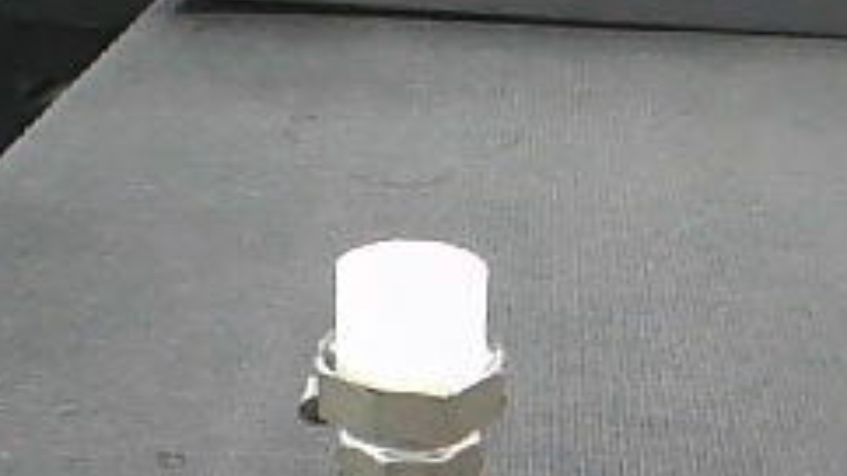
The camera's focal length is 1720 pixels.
- the white plastic valve_width: 32 millimetres
- the white plastic valve distance from viewpoint: 363 millimetres
